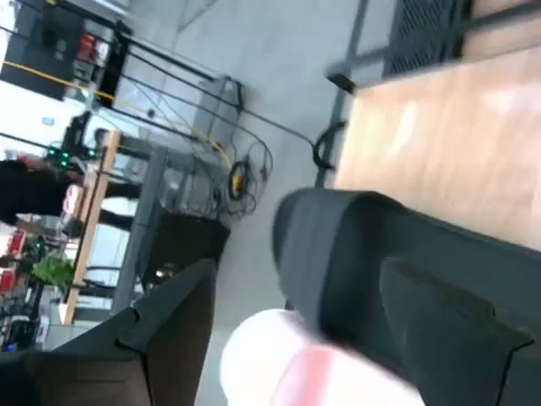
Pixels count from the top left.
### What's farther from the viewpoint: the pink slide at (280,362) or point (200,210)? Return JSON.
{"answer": "point (200,210)"}

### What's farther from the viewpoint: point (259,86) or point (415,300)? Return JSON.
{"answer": "point (259,86)"}

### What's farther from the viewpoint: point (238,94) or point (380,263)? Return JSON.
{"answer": "point (238,94)"}

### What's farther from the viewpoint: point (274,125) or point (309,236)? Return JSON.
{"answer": "point (274,125)"}

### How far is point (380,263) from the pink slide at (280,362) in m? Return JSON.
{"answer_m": 0.09}

